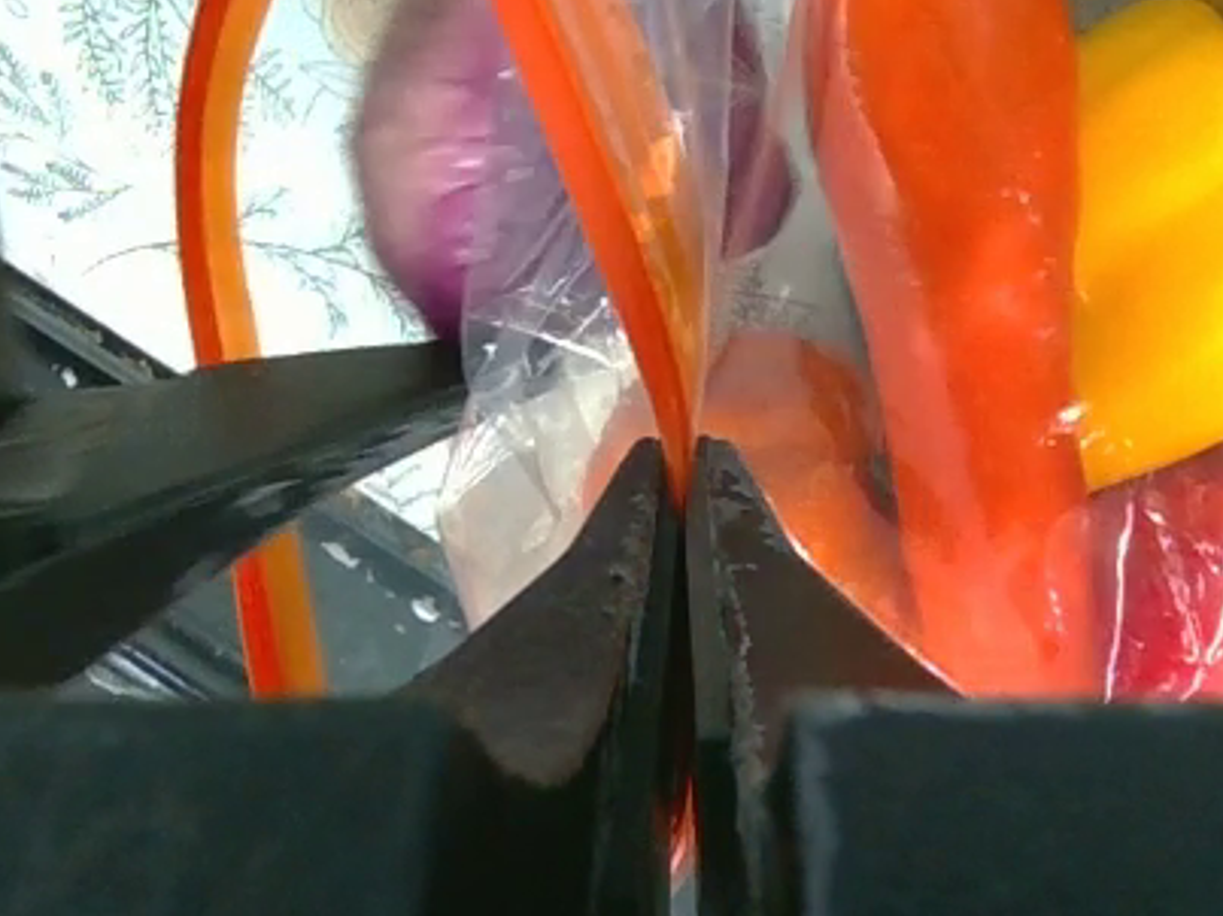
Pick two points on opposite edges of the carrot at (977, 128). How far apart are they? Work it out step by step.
Real size ≈ 3.7 cm
Edge pixels: (817, 156), (1071, 113)
Size in the image = √((1071 − 817)² + (156 − 113)²) = 258 px
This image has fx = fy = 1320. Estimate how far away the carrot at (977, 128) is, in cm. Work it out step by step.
Distance = focal length × real size / size in the image = 1320 × 3.7 / 258 = 18.9 cm
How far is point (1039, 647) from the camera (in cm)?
19.6
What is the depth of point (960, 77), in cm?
18.6
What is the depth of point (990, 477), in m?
0.19
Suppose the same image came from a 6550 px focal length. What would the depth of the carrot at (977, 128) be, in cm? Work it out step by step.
Distance = focal length × real size / size in the image = 6550 × 3.7 / 258 = 93.9 cm
